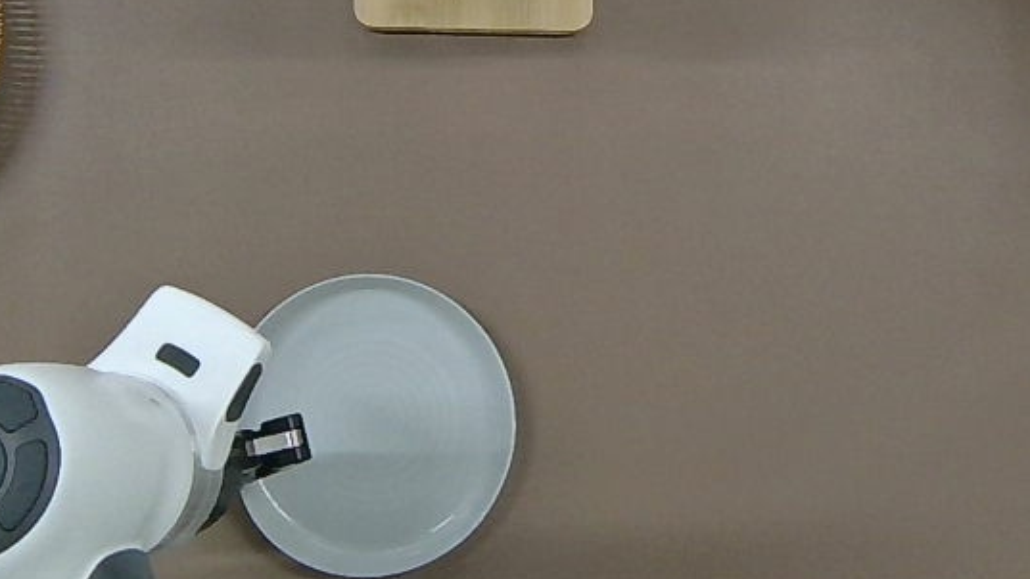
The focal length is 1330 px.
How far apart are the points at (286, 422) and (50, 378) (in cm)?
24.3
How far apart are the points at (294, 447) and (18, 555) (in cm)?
26.9
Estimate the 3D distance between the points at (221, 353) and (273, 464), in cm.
15.2
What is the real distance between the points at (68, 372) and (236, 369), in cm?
11.4
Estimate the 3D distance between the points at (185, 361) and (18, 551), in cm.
16.4
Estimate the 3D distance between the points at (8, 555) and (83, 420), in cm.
5.6
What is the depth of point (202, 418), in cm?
62.9
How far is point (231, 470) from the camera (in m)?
0.690
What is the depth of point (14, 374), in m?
0.518
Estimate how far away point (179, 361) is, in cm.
64.0
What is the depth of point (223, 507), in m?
0.695
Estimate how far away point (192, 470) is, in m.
0.612
